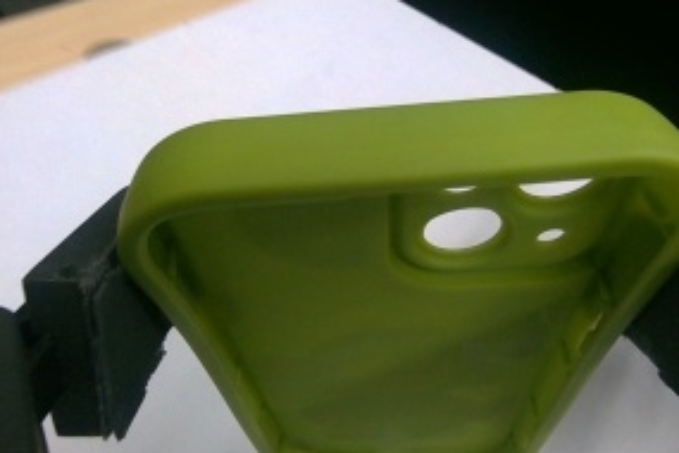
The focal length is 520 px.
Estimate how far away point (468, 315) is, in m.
0.092
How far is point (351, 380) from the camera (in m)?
0.111
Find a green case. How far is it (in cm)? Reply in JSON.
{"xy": [384, 342], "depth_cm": 9.7}
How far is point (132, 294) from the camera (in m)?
0.074
